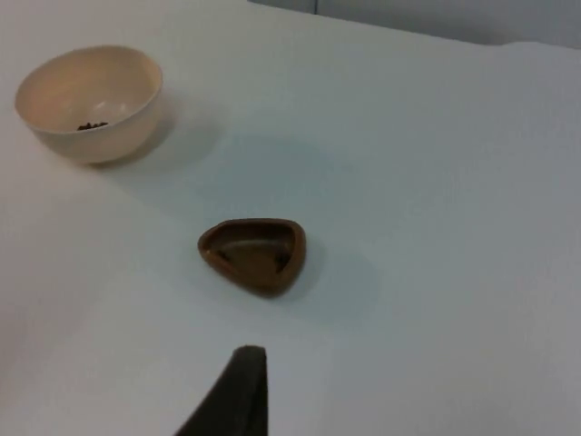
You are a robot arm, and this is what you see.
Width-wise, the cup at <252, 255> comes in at 8.9 centimetres.
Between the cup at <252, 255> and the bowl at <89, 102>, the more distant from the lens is the bowl.
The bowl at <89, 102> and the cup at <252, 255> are 28.2 centimetres apart.
